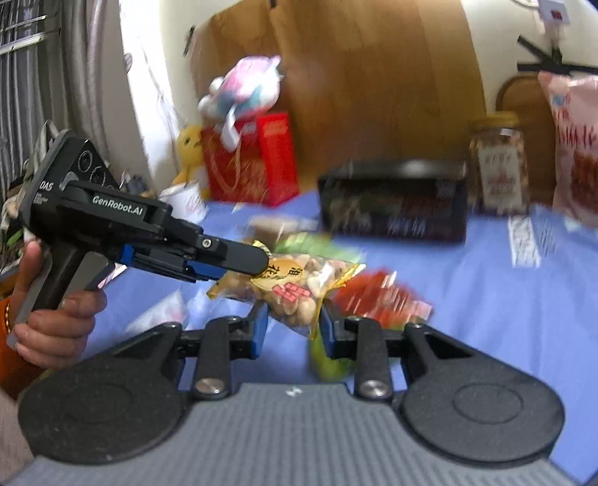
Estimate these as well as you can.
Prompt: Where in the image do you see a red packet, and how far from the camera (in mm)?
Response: x=381, y=299, 217 mm

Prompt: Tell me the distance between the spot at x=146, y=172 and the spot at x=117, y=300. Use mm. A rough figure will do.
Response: Around 631 mm, point to point.

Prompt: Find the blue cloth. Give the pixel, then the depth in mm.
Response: x=504, y=299, 180 mm

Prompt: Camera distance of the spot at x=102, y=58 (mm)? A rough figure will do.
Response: Roughly 721 mm.

